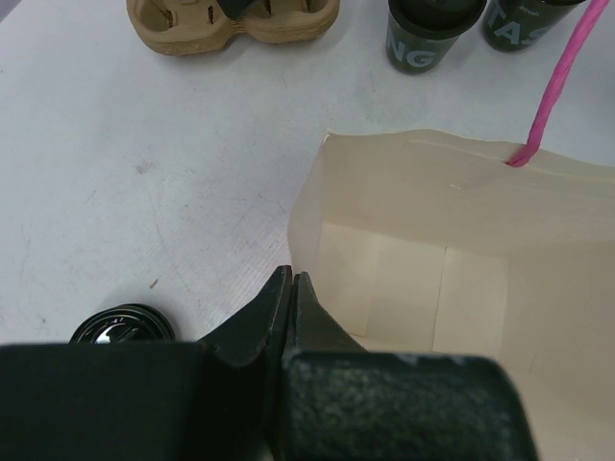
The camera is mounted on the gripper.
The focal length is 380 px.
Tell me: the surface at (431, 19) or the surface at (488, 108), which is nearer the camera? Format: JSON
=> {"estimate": "surface at (431, 19)"}
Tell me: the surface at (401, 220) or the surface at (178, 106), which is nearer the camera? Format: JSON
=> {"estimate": "surface at (401, 220)"}
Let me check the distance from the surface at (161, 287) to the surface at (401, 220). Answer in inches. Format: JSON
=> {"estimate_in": 10.1}
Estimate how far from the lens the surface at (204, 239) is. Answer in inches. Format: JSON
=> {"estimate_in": 16.0}
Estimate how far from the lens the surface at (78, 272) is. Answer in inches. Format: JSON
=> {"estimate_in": 15.9}
